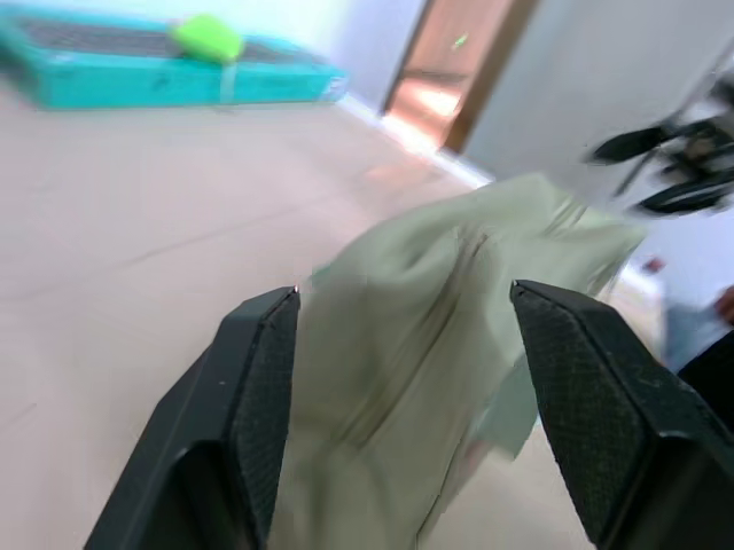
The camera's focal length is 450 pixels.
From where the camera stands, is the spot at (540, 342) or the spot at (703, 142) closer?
Depth-wise, of the spot at (540, 342) and the spot at (703, 142), the nearer is the spot at (540, 342).

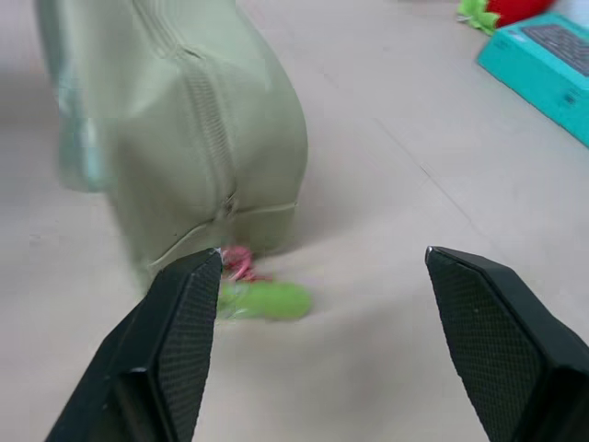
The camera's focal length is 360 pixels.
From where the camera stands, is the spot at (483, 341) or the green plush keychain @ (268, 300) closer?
Depth-wise, of the spot at (483, 341) and the green plush keychain @ (268, 300), the nearer is the spot at (483, 341).

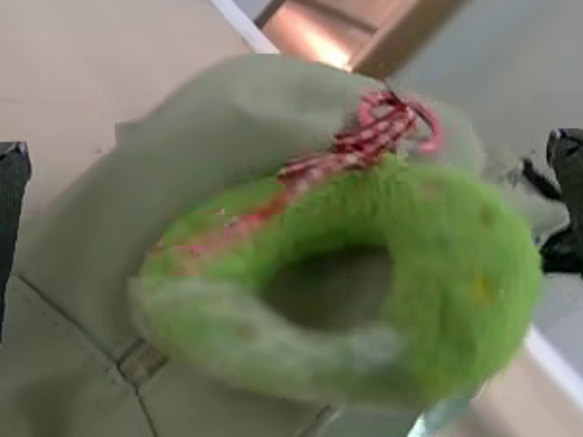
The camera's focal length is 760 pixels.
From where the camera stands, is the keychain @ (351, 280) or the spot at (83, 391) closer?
Depth-wise, of the keychain @ (351, 280) and the spot at (83, 391), the nearer is the keychain @ (351, 280).

